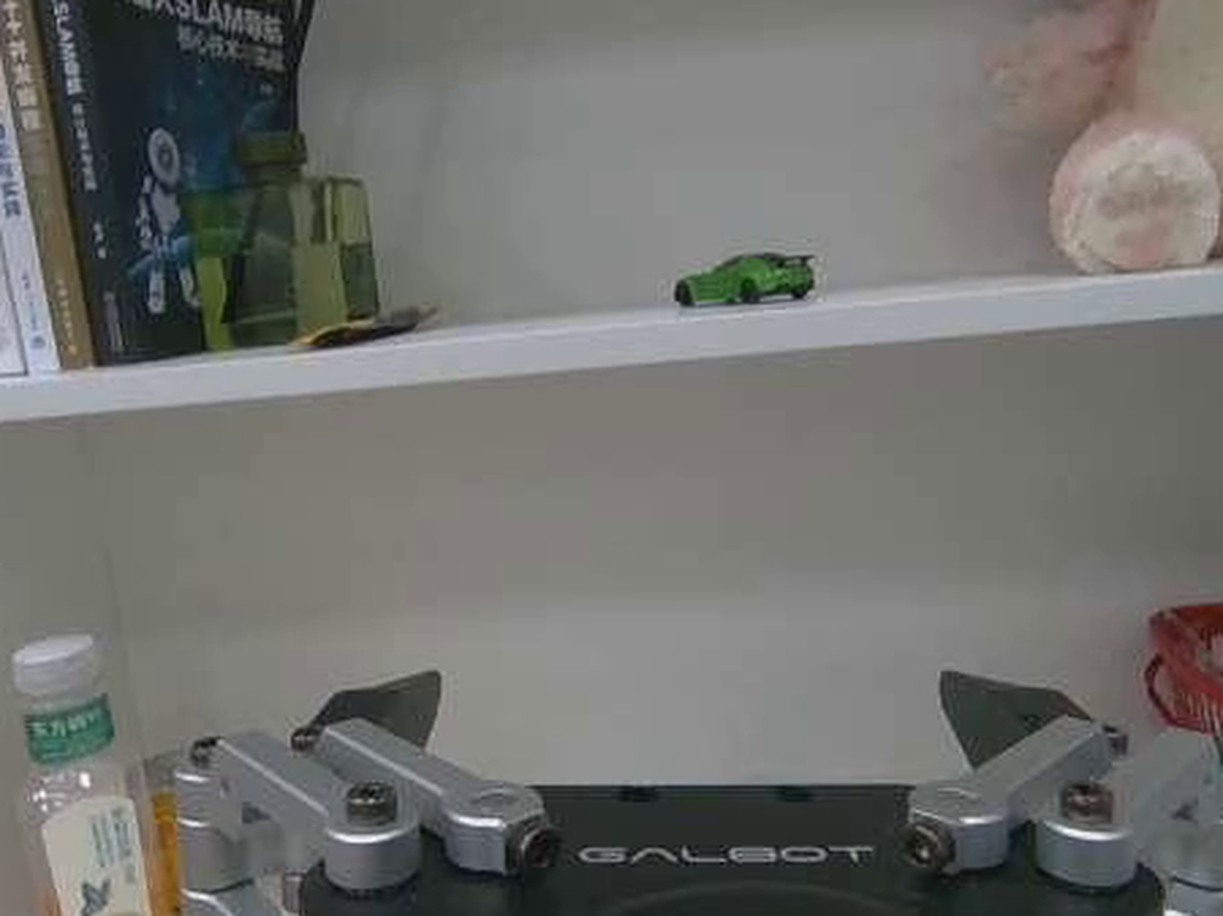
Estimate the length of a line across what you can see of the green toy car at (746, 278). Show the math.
Real size ≈ 7.5 cm
Edge pixels: (676, 284), (815, 274)
Size in pixels = √((815 - 676)² + (284 - 274)²) = 139 px
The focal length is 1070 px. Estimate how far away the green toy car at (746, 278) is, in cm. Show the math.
Depth = focal length · real size / size in pixels = 1070 · 7.5 / 139 = 57.7 cm
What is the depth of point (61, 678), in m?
0.541
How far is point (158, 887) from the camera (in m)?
0.574
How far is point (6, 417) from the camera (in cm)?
49.7
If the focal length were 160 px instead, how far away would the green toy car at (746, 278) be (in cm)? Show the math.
Depth = focal length · real size / size in pixels = 160 · 7.5 / 139 = 8.6 cm
